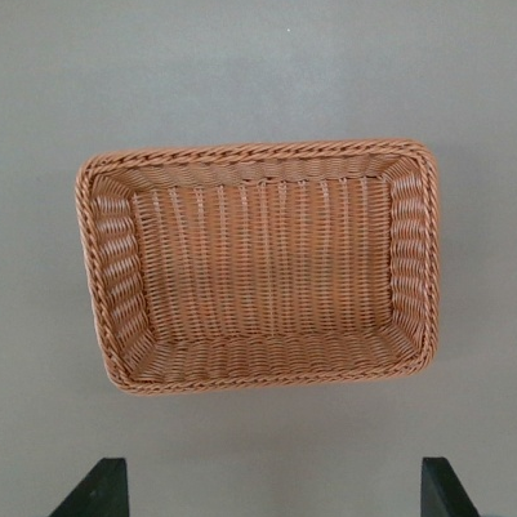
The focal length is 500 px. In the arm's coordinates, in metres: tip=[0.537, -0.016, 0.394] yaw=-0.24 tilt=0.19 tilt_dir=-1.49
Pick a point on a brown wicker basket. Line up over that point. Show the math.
Brown wicker basket: at (108, 276)
Where the gripper would land: (275, 243)
Offset right in the image ≈ -0.166 m
Offset up in the image ≈ -0.020 m
Image right, in the arm's axes = (cos(yaw), sin(yaw)) = (cos(-0.24), sin(-0.24)) = (0.971, -0.238)
Image up, in the arm's axes = (-sin(yaw), cos(yaw)) = (0.238, 0.971)
Move = offset right * image right + offset up * image up = -0.166 * (0.971, -0.238) + (-0.020) * (0.238, 0.971) = (-0.166, 0.020) m
Goal = tip + move = (0.537, -0.016) + (-0.166, 0.020) = (0.371, 0.004) m
Distance to move = sqrt((-0.166)^2 + 0.020^2) = 0.167 m
Lined up before moving (within 0.02 m)? 0.167 >= 0.02, so no
